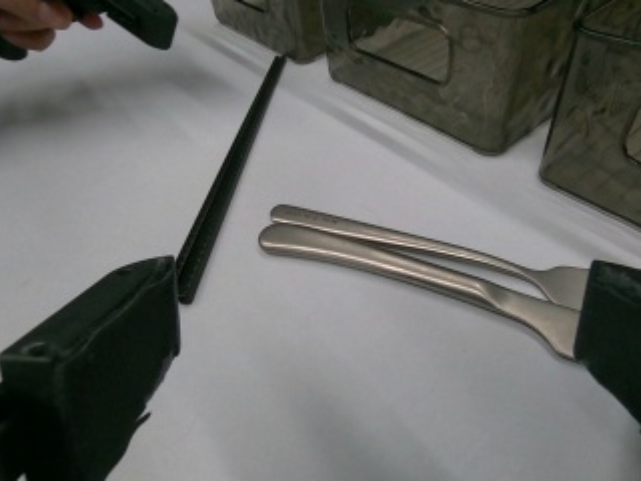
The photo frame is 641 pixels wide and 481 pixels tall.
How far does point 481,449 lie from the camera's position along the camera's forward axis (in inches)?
5.46

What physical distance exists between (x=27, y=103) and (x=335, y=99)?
259 millimetres

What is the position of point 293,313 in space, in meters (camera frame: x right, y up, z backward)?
(-0.011, -0.031, -0.185)

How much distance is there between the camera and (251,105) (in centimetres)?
30.3

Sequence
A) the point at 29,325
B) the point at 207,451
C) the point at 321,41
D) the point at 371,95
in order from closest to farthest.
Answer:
the point at 207,451 → the point at 29,325 → the point at 371,95 → the point at 321,41

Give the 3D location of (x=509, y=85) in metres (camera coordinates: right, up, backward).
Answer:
(0.091, 0.075, -0.207)

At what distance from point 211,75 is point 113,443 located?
0.33 meters

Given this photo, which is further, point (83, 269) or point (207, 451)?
point (83, 269)

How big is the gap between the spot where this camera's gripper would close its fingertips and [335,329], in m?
0.07

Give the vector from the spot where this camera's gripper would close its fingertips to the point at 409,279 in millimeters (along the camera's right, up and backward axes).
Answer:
(27, -8, -74)

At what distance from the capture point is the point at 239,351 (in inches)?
6.94

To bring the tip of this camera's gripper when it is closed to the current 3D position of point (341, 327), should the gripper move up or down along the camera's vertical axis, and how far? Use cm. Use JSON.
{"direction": "down", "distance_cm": 2.7}

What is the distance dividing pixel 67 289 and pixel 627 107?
0.26 metres

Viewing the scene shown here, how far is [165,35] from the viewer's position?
26.6 cm

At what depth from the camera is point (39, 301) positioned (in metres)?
0.21

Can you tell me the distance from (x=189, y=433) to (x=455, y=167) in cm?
18.0

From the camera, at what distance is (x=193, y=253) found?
213 mm

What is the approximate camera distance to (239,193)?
244 mm

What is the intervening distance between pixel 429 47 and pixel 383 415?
0.28m

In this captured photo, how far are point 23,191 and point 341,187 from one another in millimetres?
202

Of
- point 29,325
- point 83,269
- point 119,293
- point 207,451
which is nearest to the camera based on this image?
point 119,293

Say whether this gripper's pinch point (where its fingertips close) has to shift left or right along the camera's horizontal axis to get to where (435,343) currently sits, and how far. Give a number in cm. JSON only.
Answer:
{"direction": "right", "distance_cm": 3.3}

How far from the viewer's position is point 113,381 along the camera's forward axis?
0.07 meters

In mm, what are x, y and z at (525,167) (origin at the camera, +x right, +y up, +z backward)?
(108, 38, -225)

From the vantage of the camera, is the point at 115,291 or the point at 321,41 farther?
the point at 321,41

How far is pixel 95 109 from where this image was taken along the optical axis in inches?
13.27

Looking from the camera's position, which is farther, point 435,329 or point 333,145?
point 333,145
